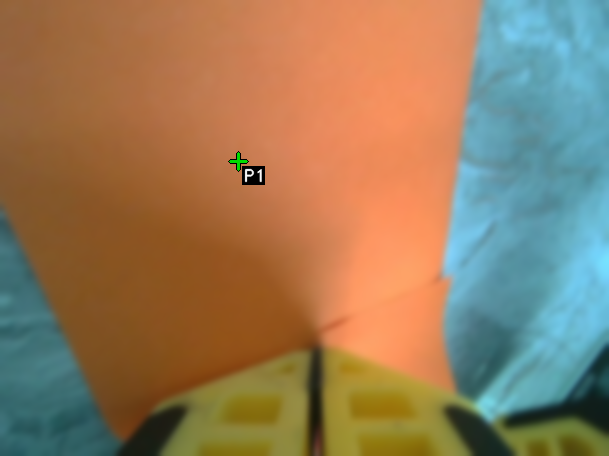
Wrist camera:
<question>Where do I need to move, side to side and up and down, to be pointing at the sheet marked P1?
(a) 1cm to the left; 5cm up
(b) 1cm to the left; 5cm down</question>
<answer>(a)</answer>
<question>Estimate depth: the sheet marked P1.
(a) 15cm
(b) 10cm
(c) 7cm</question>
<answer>(c)</answer>
